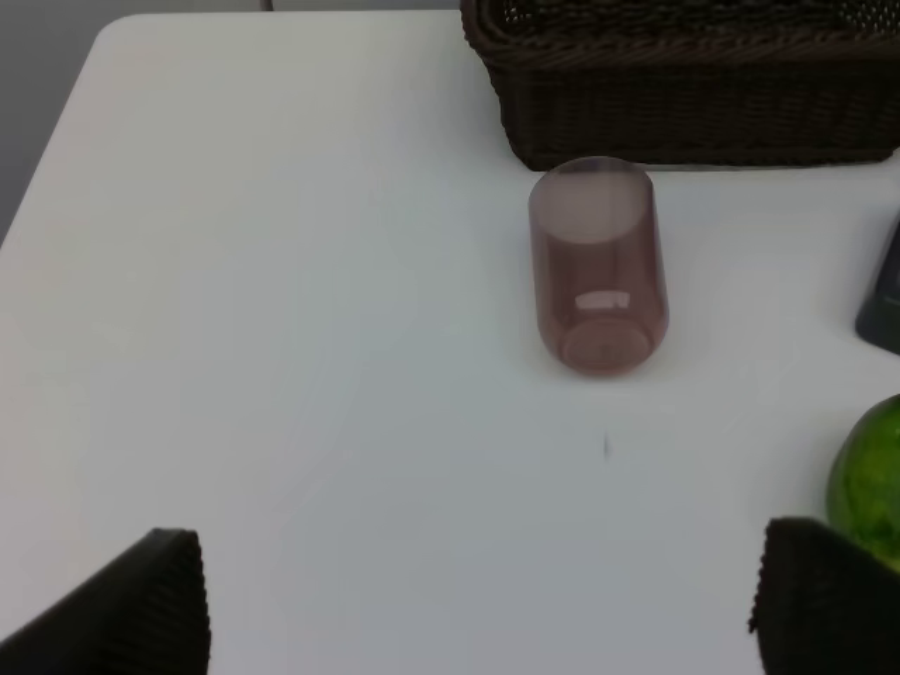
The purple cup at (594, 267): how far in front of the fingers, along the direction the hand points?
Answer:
Roughly 0.276 m
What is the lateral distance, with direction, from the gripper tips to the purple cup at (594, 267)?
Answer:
0.062 m right
